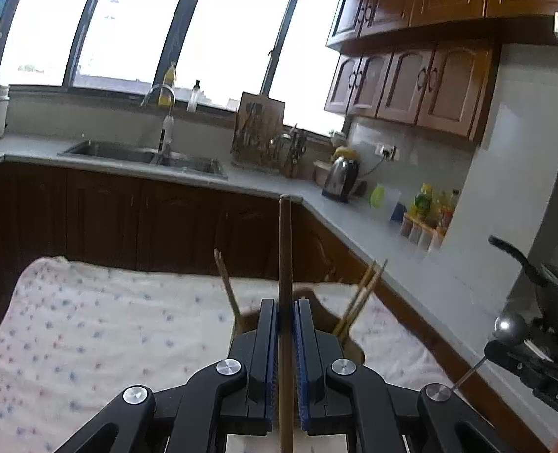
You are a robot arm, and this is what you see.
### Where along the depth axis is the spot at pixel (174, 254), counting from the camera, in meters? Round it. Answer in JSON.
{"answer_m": 1.36}

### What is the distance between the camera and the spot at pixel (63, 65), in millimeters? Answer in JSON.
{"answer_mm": 1415}

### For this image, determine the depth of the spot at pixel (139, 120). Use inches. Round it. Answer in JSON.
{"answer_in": 63}

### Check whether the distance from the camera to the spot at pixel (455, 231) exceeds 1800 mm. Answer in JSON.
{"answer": false}

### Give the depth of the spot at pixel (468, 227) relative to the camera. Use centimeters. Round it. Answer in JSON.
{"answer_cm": 105}

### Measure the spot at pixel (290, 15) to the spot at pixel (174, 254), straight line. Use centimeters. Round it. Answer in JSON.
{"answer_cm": 159}

